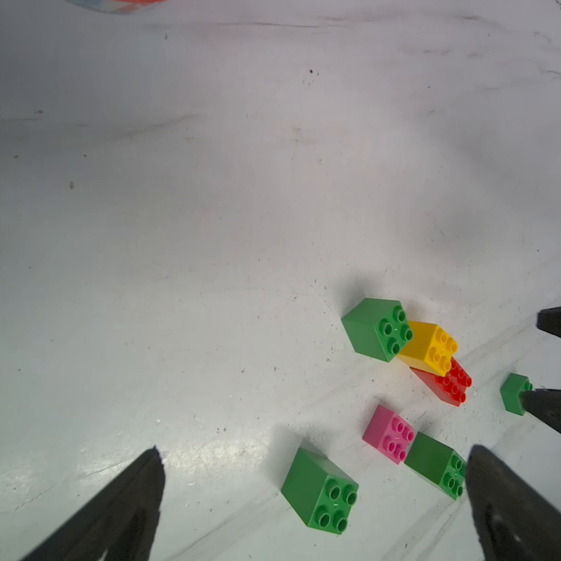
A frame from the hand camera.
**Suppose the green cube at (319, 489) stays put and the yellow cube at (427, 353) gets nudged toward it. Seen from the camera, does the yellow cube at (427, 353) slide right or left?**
left

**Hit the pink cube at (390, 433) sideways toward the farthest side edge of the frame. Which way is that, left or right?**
left

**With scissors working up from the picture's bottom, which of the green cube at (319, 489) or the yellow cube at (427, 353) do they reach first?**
the green cube

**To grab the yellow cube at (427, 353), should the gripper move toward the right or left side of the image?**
right

